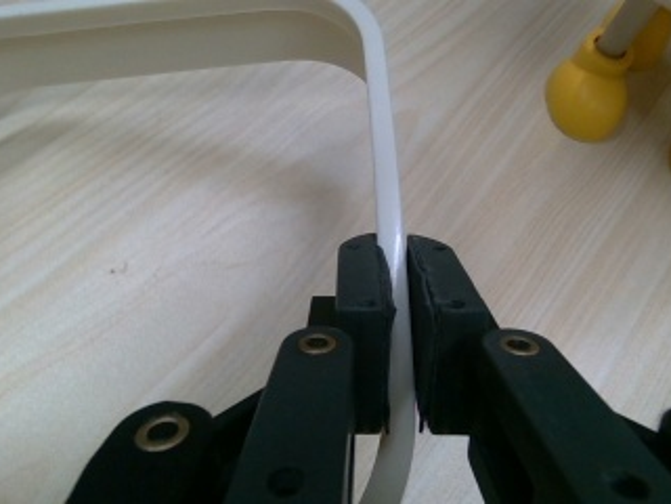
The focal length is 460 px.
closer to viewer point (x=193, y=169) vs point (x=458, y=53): point (x=193, y=169)
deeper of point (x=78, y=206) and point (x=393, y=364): point (x=78, y=206)
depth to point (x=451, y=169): 20.4 cm
